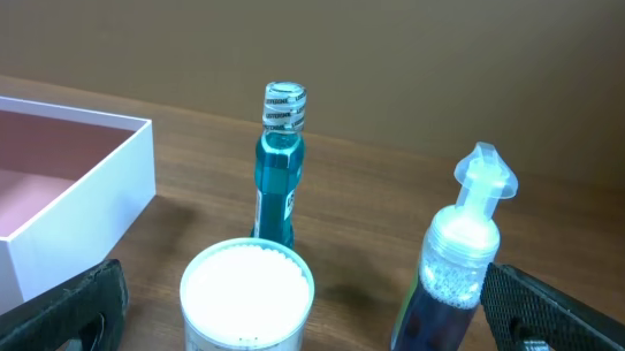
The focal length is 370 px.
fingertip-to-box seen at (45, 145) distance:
42.2 cm
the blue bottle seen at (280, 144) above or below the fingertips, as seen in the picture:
Above
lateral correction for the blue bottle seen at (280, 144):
Left
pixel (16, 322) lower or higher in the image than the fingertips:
Lower
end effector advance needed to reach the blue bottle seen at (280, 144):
17.7 cm
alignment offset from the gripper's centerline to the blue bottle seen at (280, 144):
Left 2.6 cm; down 4.4 cm
